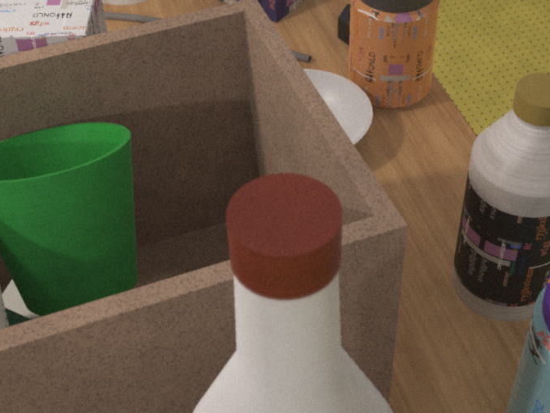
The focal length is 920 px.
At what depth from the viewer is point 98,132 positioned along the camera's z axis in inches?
20.78

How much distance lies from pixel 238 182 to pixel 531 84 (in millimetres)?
215

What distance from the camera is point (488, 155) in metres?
0.517

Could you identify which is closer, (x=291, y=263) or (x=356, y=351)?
(x=291, y=263)

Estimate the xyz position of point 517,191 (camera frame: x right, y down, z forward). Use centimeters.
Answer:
(13.3, -0.8, 50.7)

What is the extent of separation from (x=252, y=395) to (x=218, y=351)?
0.151m

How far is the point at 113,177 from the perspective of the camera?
0.476m

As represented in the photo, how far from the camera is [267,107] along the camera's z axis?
0.547 m

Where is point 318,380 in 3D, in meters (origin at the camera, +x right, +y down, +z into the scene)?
(0.013, 0.050, 0.268)

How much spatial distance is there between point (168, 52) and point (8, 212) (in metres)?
0.137

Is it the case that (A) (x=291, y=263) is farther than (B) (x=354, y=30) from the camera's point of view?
No

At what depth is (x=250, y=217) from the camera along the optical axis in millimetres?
237

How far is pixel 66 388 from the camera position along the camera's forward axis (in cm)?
40.3

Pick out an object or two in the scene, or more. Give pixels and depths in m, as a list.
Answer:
- bottle (519, 201): 0.511 m
- cup (60, 213): 0.464 m

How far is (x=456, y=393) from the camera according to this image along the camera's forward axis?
54.8cm

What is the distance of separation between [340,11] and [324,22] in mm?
22

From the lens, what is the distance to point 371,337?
0.463 m

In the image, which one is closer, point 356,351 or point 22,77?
point 356,351
